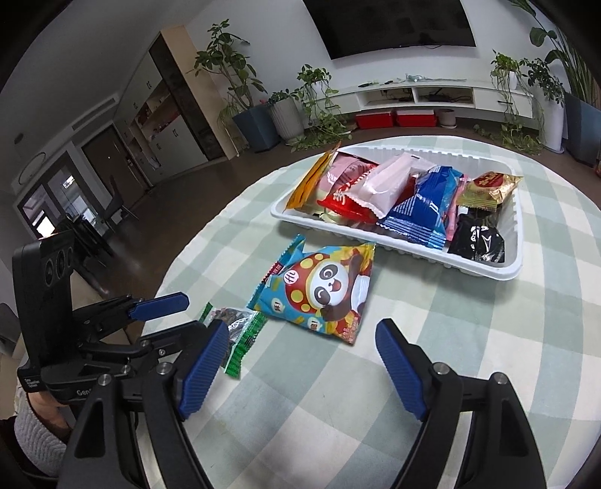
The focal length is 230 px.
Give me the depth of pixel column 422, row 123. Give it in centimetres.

144.4 centimetres from the camera.

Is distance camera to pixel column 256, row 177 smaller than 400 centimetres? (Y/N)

Y

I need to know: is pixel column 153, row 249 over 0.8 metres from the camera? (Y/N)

Y

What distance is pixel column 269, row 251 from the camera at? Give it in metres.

Roughly 0.264 metres from the viewpoint.

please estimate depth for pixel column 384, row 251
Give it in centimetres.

Close to 20.3 centimetres.

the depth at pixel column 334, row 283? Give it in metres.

About 0.166 metres.

